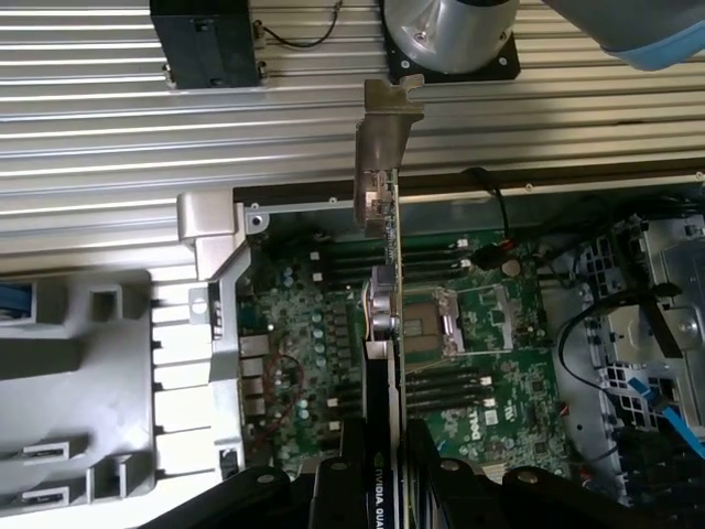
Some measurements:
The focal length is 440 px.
> For this image, determine the depth of pixel column 684, row 450. Round it. Reply in plain English.
Pixel column 684, row 450 sits 36 cm from the camera.
> Find the depth of pixel column 503, row 142. Round it. Reply in plain English.
In this image, the depth of pixel column 503, row 142 is roughly 49 cm.
> Measure the straight-line distance from pixel column 459, row 324 to pixel column 503, row 142. Round it. Reply in plain English.
The vector from pixel column 459, row 324 to pixel column 503, row 142 has a length of 22 cm.
> Depth reading at pixel column 87, row 500? Round it. Reply in plain English.
By my estimate, pixel column 87, row 500 is 35 cm from the camera.
